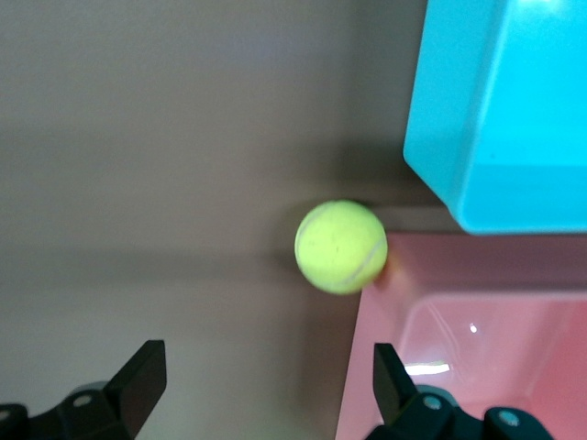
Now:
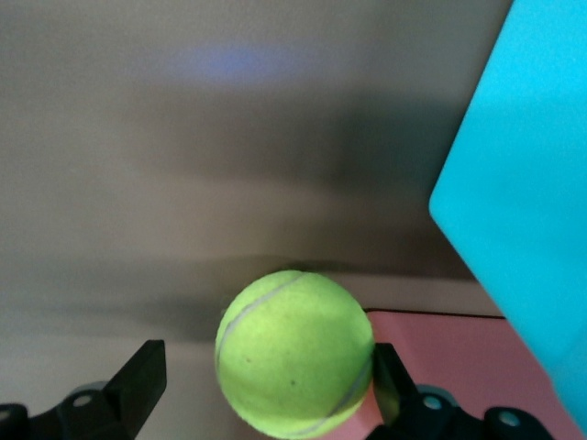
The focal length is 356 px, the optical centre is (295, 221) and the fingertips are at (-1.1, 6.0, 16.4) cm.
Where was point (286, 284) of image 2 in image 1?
[328, 206]
